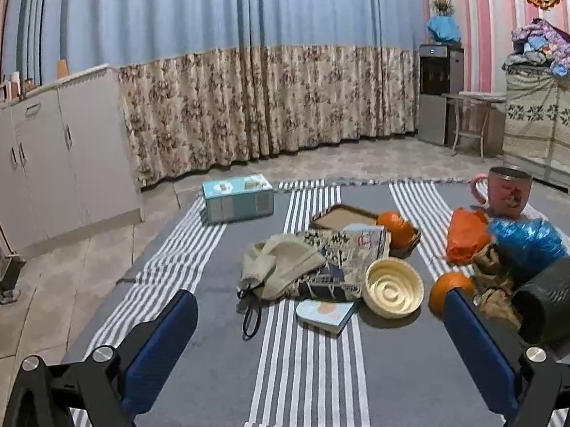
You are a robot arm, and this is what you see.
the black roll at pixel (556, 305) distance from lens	176 millimetres
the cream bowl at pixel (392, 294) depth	274 millimetres
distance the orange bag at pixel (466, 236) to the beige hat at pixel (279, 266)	232 millimetres
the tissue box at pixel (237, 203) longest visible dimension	108 millimetres
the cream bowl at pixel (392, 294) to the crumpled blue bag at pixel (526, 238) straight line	150 millimetres
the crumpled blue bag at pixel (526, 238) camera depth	249 millimetres
